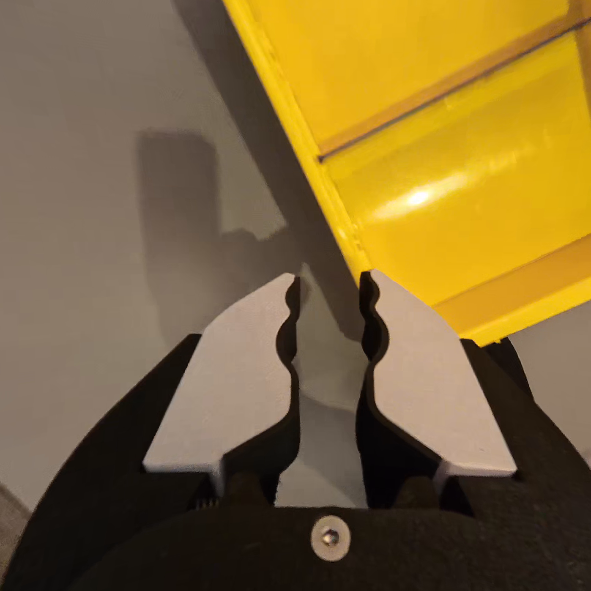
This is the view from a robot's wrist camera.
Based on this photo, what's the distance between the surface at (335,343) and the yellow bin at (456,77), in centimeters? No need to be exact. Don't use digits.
twenty centimetres

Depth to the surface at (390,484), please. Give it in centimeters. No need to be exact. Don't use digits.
twenty-nine centimetres

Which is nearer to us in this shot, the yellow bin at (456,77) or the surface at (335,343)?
the yellow bin at (456,77)

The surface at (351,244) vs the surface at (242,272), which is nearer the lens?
the surface at (351,244)

